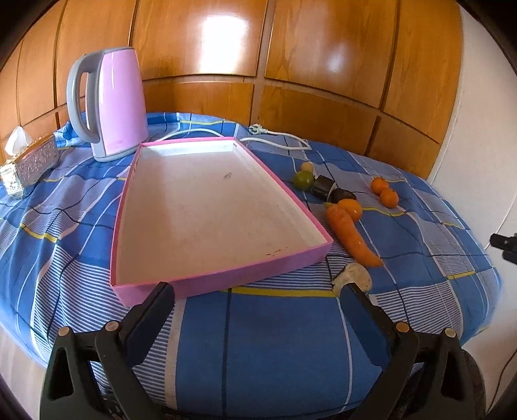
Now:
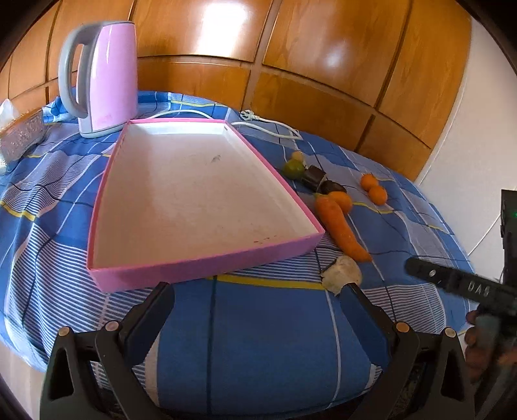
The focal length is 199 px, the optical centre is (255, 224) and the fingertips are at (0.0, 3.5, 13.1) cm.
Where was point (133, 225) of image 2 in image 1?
[151, 245]
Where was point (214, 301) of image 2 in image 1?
[229, 312]
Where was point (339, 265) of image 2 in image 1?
[348, 271]
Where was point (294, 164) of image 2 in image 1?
[304, 175]
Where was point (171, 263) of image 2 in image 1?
[188, 278]
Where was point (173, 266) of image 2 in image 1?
[190, 281]
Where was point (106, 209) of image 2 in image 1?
[125, 230]
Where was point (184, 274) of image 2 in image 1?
[200, 288]
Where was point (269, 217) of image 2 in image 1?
[280, 230]
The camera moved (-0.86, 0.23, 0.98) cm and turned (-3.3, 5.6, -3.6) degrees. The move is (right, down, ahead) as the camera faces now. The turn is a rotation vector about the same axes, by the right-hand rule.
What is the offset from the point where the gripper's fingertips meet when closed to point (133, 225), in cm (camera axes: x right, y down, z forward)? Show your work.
Match in image 1: (151, 245)
Lens distortion: too large to triangulate
Estimated depth ≈ 15.3 cm
Right of the camera ≈ -10.9 cm
Down from the camera ≈ 0.1 cm
Offset = (right, down, depth) - fingertips = (-10.9, 0.1, 15.3) - (0.0, 3.5, 13.1) = (-10.9, -3.4, 2.2) cm
Between the fingers? no
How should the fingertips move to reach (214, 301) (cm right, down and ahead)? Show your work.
Match in image 1: (229, 312)
Lens distortion: small
Without the rotation = (229, 312) rotated by (3.3, -5.6, 3.6) degrees = (205, 298)
Shift in x = 205 - 214 = -9 px, too small to triangulate
Estimated depth ≈ 13.0 cm
Right of the camera ≈ -2.9 cm
Down from the camera ≈ 5.4 cm
Offset = (right, down, depth) - fingertips = (-2.9, 5.4, 13.0) - (0.0, 3.5, 13.1) = (-2.9, 1.9, -0.1) cm
Between the fingers? no
